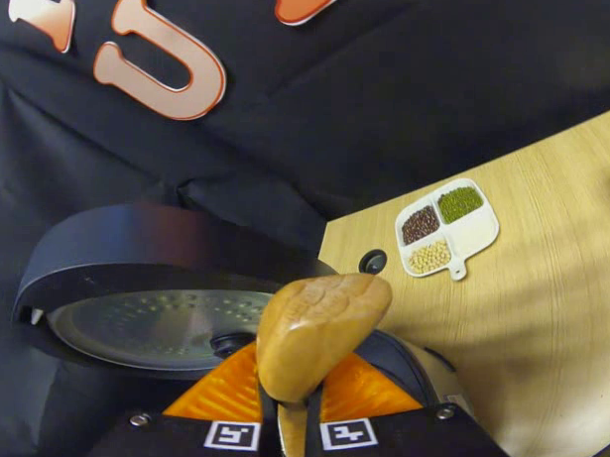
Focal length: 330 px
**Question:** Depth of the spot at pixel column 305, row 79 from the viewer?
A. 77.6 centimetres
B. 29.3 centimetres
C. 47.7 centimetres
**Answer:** C. 47.7 centimetres

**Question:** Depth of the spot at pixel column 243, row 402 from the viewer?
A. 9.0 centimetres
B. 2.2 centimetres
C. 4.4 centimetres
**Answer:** A. 9.0 centimetres

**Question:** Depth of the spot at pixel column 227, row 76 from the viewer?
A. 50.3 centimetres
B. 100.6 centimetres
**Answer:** A. 50.3 centimetres

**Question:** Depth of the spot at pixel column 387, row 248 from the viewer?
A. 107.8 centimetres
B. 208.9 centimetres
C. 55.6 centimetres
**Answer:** C. 55.6 centimetres

